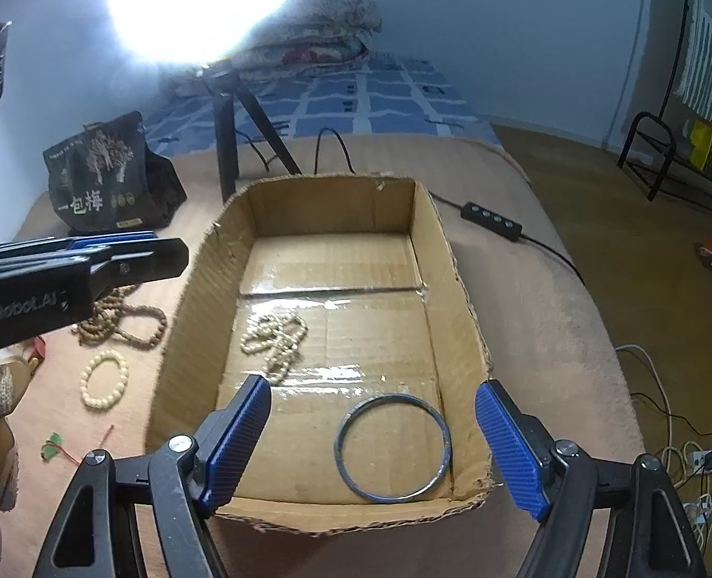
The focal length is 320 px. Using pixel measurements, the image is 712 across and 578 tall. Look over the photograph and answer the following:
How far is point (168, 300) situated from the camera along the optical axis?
271 millimetres

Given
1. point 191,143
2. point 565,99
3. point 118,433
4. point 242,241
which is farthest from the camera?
point 565,99

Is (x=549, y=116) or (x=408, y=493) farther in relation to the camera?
(x=549, y=116)

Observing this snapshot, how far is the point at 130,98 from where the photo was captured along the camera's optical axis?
0.707 m

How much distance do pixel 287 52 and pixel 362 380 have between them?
1044mm

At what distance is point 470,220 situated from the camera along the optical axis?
33.3 cm

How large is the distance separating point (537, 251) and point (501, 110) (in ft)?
4.834

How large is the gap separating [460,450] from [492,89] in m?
1.667

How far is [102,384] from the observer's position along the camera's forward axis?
211 millimetres

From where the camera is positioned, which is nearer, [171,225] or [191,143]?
[171,225]

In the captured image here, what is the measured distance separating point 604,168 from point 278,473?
5.876 ft

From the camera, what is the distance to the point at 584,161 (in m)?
1.219

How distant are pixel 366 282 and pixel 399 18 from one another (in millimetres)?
1434

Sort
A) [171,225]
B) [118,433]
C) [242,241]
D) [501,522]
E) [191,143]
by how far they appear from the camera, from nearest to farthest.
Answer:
[501,522] < [118,433] < [242,241] < [171,225] < [191,143]

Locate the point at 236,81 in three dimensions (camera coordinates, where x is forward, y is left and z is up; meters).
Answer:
(0.268, 0.125, 0.214)

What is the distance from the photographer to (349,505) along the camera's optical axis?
0.158 meters

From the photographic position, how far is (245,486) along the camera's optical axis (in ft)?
0.537

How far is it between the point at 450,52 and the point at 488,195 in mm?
1279

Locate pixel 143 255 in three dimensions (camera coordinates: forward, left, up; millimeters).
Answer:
(114, 89, 14)

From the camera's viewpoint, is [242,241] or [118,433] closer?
[118,433]

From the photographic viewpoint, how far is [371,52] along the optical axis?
852 mm

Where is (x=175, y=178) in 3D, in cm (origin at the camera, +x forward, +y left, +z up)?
(35.8, 23.6, 14.3)

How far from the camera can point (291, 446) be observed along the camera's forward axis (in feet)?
0.597
